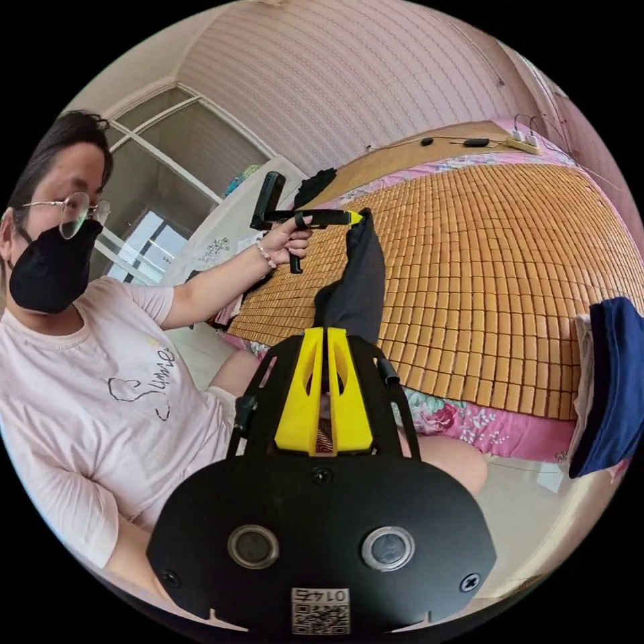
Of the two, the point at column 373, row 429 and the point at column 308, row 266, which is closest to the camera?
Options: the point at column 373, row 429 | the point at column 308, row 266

the point at column 373, row 429

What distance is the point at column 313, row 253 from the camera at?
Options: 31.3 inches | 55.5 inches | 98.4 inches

31.3 inches

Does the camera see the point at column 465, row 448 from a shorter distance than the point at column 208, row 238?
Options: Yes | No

Yes

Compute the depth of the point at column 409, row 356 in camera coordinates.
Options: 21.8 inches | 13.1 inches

13.1 inches

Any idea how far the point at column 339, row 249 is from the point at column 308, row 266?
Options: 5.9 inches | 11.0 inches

5.9 inches

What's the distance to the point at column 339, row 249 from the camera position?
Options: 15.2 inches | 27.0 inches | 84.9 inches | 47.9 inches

27.0 inches

